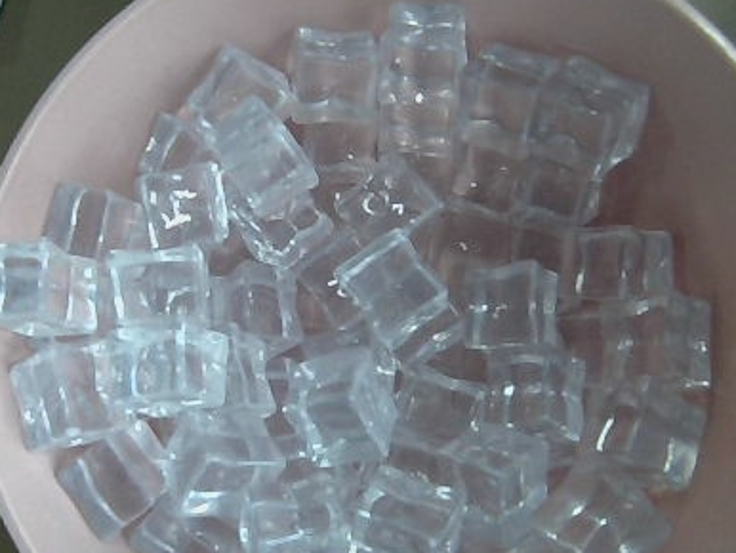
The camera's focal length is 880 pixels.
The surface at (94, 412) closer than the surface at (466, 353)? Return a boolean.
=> True
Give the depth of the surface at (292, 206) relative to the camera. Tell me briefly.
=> Depth: 9.8 inches.
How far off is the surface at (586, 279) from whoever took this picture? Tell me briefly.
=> Close to 10.0 inches.
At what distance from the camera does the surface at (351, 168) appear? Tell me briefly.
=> Approximately 10.5 inches.
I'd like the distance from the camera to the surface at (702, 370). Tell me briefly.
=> 9.0 inches or so.
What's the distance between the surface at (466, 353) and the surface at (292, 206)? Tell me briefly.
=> 2.6 inches
